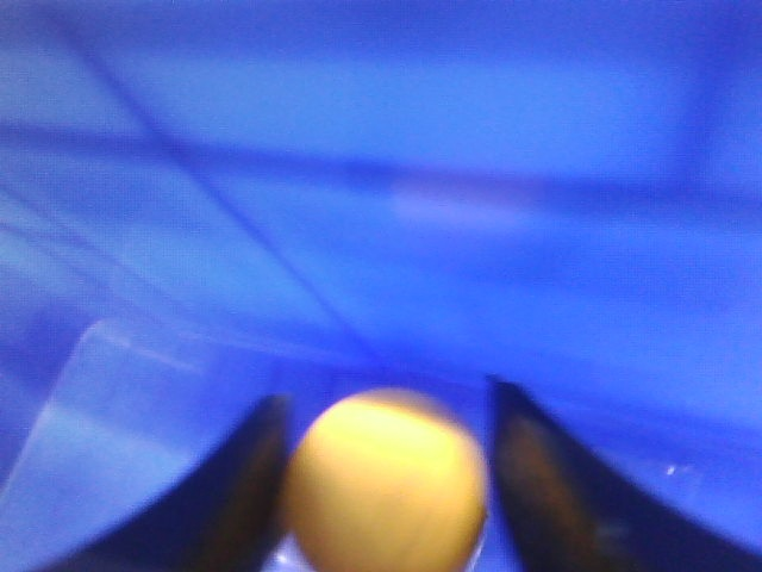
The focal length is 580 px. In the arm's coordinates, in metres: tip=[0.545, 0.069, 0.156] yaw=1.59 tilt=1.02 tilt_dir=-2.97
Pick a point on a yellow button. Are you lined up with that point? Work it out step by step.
Yellow button: at (388, 483)
Going straight down, the gripper lands at: (389, 432)
Gap right in the picture: about 0.004 m
Gap up in the picture: about -0.015 m
Picture right, in the arm's axes = (cos(yaw), sin(yaw)) = (cos(1.59), sin(1.59)) = (-0.019, 1.000)
Picture up, in the arm's axes = (-sin(yaw), cos(yaw)) = (-1.000, -0.019)
Move = gap right * picture right + gap up * picture up = 0.004 * (-0.019, 1.000) + (-0.015) * (-1.000, -0.019) = (0.015, 0.004) m
New position = tip + move = (0.545, 0.069) + (0.015, 0.004) = (0.560, 0.073) m
Distance to move = sqrt(0.015^2 + 0.004^2) = 0.016 m
Lined up (within 0.02 m)? 0.016 < 0.02, so yes
